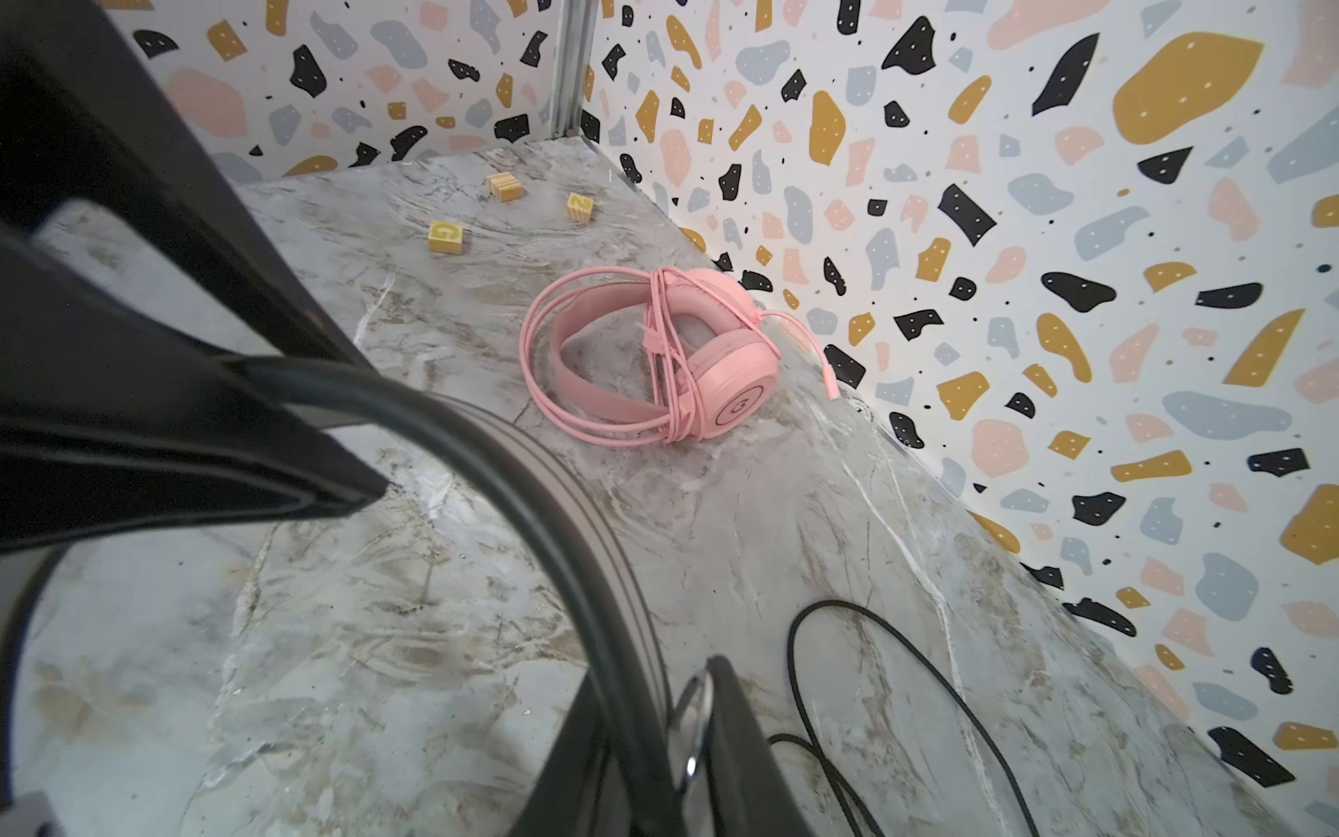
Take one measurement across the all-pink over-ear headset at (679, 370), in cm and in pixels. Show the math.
Actual size: about 16.2 cm
Edge pixels: (669, 267), (686, 437)
Size in the image = sqrt((686 - 669)^2 + (437 - 267)^2) = 171 px
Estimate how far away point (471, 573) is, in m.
0.323
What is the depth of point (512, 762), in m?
0.275
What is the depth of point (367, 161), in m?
0.578
